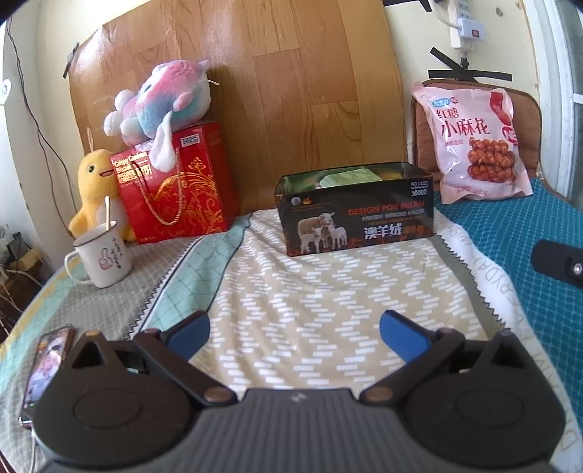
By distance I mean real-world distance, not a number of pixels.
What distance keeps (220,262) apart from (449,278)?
0.957ft

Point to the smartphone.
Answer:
(46,368)

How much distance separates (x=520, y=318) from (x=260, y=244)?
1.092 feet

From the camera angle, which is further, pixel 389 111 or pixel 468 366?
pixel 389 111

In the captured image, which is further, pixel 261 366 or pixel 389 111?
pixel 389 111

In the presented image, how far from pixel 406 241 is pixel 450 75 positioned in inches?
15.33

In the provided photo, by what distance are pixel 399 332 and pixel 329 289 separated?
0.171 meters

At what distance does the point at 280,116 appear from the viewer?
18.59 inches

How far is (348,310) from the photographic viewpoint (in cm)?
25.2

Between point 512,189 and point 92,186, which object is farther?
point 92,186

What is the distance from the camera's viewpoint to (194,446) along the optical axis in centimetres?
4.1

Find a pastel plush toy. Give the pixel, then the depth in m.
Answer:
(160, 102), 0.338 m

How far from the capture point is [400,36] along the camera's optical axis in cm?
38.0

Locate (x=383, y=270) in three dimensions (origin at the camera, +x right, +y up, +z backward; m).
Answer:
(0.094, -0.022, -0.292)

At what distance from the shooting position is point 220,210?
0.464 meters

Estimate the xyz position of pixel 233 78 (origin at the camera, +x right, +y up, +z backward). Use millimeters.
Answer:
(-124, 332, -438)

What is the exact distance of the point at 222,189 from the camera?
46.9cm

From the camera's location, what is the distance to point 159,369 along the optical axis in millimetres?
68

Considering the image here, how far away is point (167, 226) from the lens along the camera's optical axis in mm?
479
